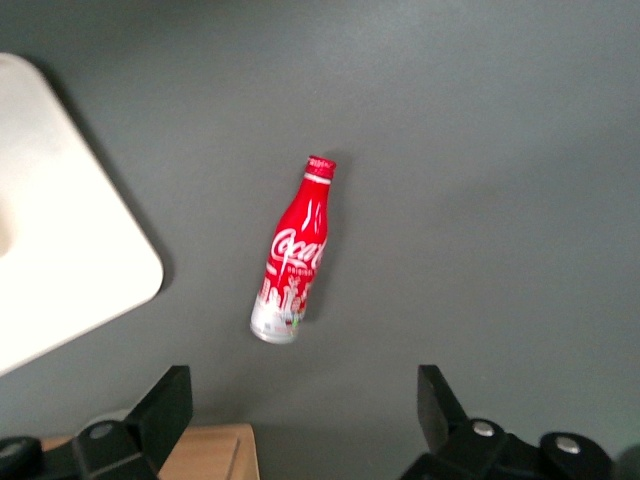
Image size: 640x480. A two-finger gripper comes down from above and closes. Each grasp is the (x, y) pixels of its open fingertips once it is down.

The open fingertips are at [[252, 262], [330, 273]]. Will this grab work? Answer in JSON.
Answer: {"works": true}

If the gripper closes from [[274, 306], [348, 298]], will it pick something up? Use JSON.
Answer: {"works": false, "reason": "finger_hits_object"}

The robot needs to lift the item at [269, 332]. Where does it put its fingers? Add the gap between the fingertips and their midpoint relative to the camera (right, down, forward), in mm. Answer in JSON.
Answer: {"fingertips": [[262, 239], [330, 258]], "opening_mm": 71, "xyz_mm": [-28, 8, 386]}

